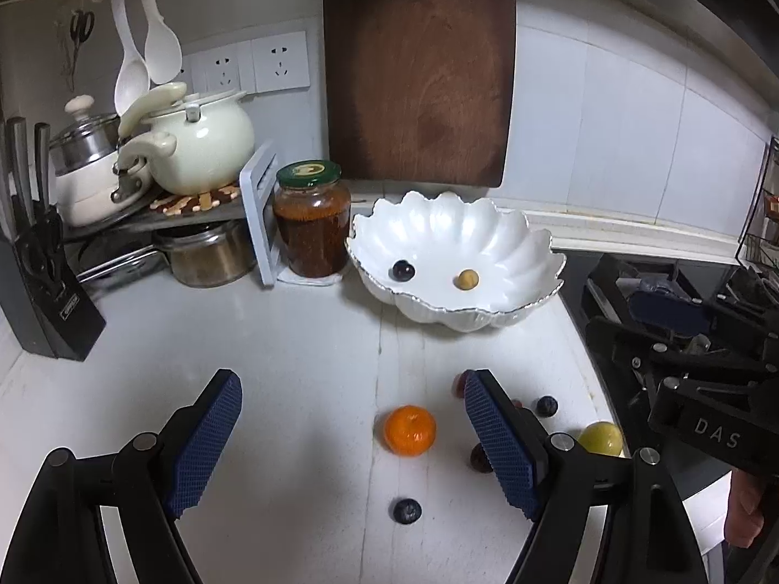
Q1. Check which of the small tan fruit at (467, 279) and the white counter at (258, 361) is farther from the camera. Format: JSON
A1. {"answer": "small tan fruit"}

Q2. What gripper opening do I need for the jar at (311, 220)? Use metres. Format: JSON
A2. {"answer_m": 0.094}

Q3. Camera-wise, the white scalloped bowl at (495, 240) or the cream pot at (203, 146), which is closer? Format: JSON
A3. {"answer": "cream pot"}

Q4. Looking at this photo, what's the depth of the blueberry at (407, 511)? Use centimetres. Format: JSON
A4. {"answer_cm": 21.5}

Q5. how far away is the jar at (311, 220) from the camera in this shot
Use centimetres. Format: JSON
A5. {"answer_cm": 40.7}

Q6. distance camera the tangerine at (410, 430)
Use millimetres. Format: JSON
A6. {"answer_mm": 253}

